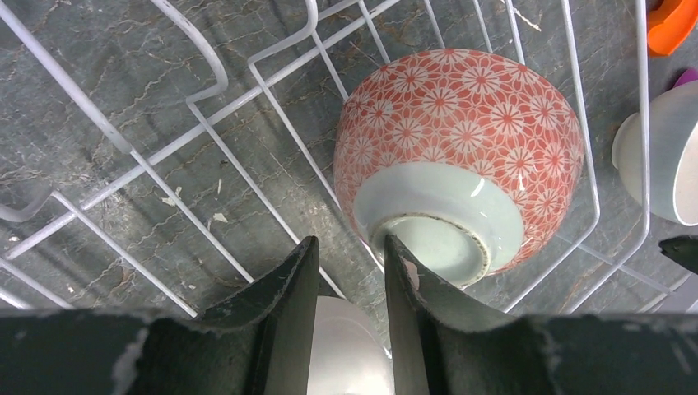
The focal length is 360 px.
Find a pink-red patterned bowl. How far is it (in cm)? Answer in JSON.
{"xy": [457, 121], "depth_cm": 12.3}
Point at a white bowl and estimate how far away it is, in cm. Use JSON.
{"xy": [675, 106], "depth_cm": 25.9}
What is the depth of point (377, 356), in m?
0.184
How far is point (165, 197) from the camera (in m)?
0.174
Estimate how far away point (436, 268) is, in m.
0.147
